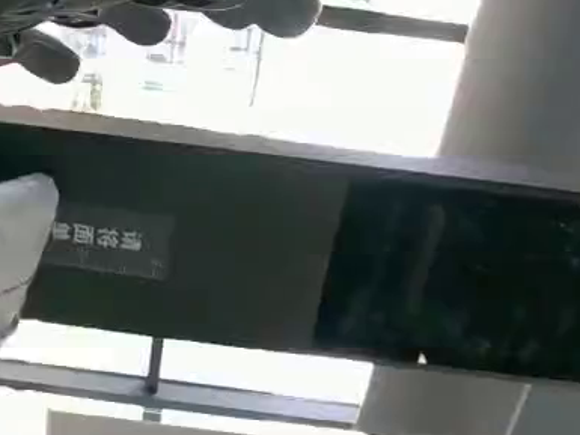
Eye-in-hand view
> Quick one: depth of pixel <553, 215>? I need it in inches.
18.0
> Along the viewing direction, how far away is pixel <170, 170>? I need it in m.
0.425
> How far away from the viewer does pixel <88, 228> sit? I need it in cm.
43.5
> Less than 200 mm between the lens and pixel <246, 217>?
no
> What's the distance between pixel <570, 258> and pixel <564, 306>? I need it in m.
0.036
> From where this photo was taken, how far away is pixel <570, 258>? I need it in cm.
46.8
